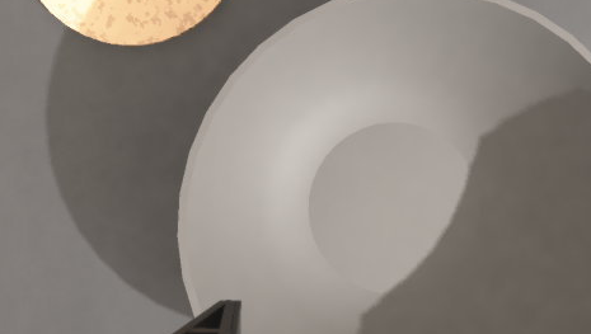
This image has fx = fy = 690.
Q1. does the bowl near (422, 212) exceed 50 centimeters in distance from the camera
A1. No

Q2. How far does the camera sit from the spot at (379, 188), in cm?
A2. Somewhere near 30.8 centimeters.

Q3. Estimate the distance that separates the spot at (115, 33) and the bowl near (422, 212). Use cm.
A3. They're about 15.6 centimeters apart.

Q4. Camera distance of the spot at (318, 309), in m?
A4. The depth is 0.304 meters.

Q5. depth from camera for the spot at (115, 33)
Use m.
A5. I'd estimate 0.295 meters.

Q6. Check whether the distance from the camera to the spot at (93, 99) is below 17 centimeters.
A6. No

